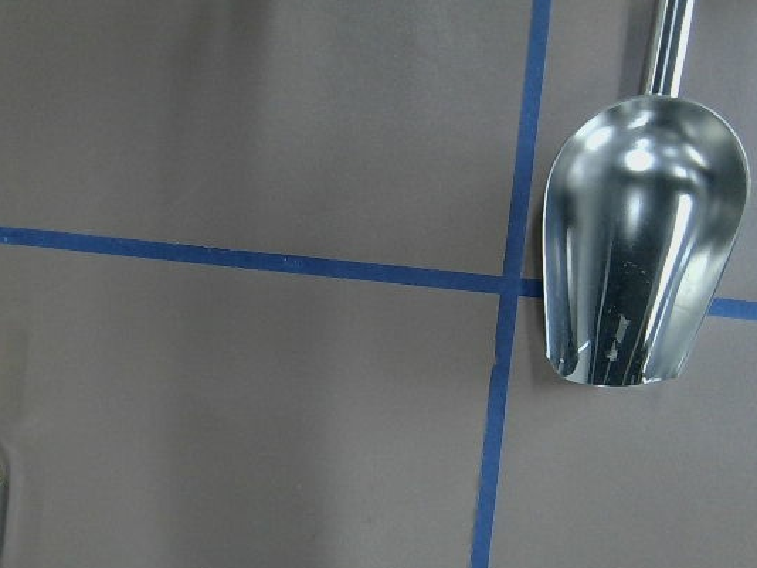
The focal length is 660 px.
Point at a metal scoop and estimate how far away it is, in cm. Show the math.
Location: (647, 187)
Edge pixels: (593, 384), (686, 49)
Apparent size = √((686 − 593)² + (384 − 49)²) = 348 px
True size ≈ 17.3 cm
Distance = focal length × true size / apparent size = 660 × 17.3 / 348 = 32.8 cm
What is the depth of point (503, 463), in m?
0.36
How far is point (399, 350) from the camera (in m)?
0.36
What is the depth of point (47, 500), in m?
0.38
